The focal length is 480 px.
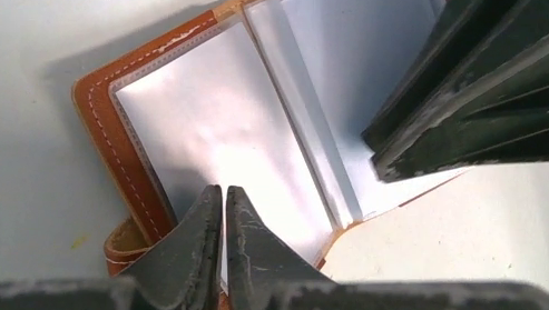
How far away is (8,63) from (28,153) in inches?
0.93

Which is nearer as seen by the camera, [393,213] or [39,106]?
[39,106]

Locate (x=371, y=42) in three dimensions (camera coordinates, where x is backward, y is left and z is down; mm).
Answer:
(-187, -37, -43)

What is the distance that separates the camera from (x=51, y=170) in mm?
122

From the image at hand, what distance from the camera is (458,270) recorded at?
0.906 feet

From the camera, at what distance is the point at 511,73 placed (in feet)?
0.430

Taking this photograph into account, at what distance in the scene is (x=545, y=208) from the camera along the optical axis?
0.370 m

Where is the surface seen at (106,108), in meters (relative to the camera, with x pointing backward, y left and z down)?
(-0.130, 0.047, -0.013)

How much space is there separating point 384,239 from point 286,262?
148 millimetres

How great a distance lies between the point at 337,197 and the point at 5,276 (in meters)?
0.121

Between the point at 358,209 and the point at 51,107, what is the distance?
0.123 meters

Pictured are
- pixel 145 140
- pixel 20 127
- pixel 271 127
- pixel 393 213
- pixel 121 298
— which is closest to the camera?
pixel 121 298

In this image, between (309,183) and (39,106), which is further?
(309,183)

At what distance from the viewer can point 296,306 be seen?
0.034m

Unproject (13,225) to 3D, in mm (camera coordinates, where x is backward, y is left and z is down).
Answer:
(-115, 66, 18)

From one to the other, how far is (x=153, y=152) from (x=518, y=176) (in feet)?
0.921

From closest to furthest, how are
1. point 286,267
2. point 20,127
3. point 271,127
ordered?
point 286,267, point 20,127, point 271,127

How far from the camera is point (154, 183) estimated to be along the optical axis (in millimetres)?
140

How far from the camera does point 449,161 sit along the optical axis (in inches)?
6.48

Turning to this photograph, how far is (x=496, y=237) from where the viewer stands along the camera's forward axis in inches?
12.24

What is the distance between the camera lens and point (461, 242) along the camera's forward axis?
28.0 centimetres

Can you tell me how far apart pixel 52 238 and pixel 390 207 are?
0.444 feet

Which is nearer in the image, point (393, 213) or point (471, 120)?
point (471, 120)
